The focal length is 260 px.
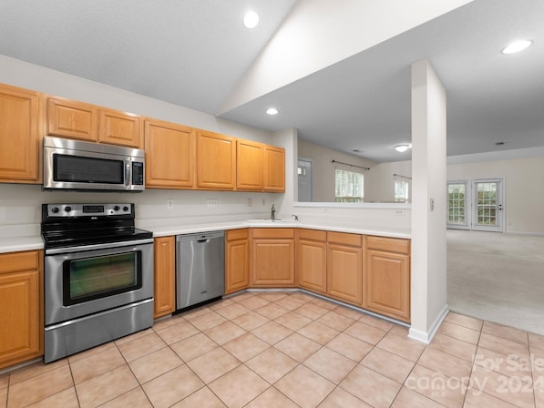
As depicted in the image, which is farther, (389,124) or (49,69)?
(389,124)

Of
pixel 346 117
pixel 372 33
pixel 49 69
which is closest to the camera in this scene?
pixel 372 33

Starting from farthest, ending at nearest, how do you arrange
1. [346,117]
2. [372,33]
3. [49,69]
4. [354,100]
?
1. [346,117]
2. [354,100]
3. [49,69]
4. [372,33]

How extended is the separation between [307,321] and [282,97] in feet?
8.19

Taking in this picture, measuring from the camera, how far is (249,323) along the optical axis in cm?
258

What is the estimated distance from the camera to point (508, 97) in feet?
10.0

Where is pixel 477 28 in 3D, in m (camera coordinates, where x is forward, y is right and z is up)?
(1.80, 1.44, 1.23)

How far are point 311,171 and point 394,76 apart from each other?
116 inches

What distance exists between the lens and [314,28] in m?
2.43

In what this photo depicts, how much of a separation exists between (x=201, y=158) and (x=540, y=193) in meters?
10.7

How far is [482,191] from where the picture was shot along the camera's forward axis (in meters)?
9.39

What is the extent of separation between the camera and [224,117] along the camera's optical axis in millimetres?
3774

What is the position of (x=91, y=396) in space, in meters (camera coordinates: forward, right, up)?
(1.63, -1.13, -1.20)

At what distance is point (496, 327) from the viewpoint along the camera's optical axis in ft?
8.15

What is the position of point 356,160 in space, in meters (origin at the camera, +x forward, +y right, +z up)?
(7.16, 2.35, 1.20)

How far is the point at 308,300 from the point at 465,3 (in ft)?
9.77

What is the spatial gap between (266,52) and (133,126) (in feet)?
5.39

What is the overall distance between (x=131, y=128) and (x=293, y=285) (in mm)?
2645

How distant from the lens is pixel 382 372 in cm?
185

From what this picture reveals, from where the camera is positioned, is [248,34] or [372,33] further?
[248,34]

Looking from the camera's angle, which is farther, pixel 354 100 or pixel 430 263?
pixel 354 100

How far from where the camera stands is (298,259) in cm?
344

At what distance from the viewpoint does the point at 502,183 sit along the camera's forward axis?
887 centimetres
